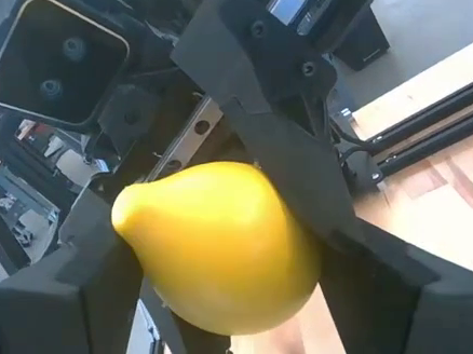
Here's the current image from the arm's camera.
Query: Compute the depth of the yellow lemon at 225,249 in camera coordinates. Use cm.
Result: 8.1 cm.
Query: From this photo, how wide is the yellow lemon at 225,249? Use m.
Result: 0.038 m.
